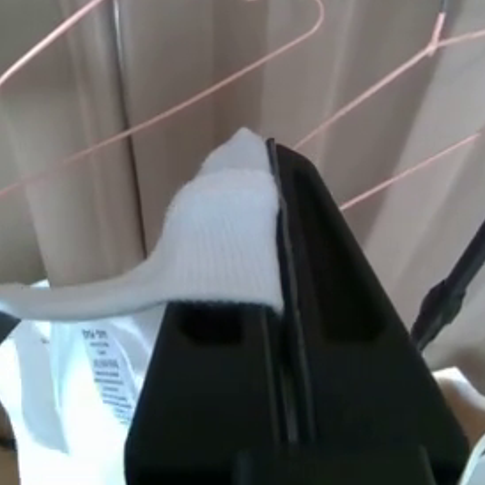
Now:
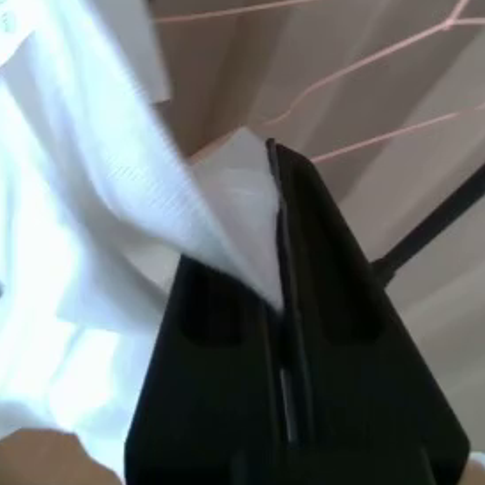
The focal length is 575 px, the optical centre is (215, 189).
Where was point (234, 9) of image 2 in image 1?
[209, 83]
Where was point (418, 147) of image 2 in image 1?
[439, 150]
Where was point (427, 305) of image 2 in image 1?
out of view
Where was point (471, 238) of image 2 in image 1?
out of view
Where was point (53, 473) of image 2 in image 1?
out of view
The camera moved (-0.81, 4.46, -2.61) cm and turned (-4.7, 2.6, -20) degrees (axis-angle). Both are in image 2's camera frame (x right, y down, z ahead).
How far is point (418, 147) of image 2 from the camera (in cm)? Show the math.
Same point in image 1: (439, 150)
Lens distortion: small
With the camera's turn undone = (439, 150) rotated by (4.7, -2.6, 20) degrees = (419, 178)
Parallax in y = 178 - 147 = 31 px
Pixels from centre = 178 - 189 = -11 px
Depth = (focal length * move down - pixels from centre * move ahead) / parallax = (575 * 4.46 - (-11) * (-2.61)) / 31 = (2564.5 - 28.71) / 31 = 2535.79 / 31 = 81.8 cm
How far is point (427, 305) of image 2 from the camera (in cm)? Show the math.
Same point in image 1: out of view, so can't triangulate
Depth: about 104.6 cm
